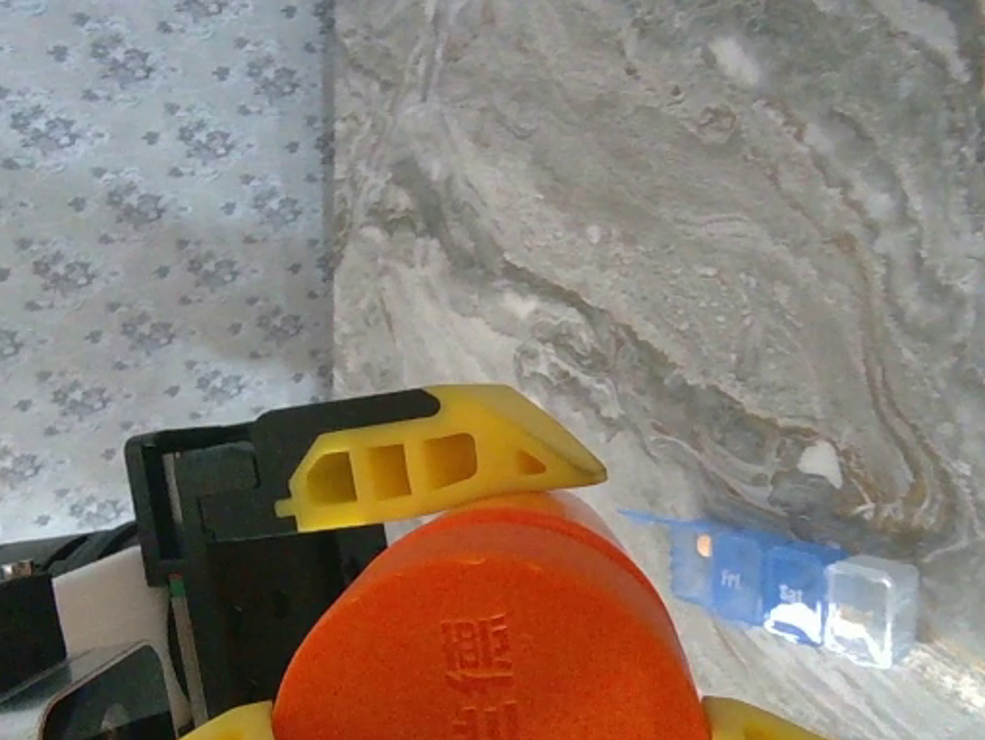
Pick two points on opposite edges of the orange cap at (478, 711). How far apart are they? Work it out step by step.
Physical span ≈ 4.5 cm
Opposite edges: (275, 711), (702, 711)
Apparent span = 702 − 275 = 427 px
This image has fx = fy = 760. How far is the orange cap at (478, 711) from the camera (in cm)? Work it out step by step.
Depth = focal length × physical span ÷ apparent span = 760 × 4.5 ÷ 427 = 8.0 cm
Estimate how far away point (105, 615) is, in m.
0.149
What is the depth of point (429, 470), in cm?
15.2
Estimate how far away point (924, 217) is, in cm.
27.4
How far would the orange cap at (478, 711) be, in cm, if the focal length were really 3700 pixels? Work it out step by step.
Depth = focal length × physical span ÷ apparent span = 3700 × 4.5 ÷ 427 = 39.0 cm
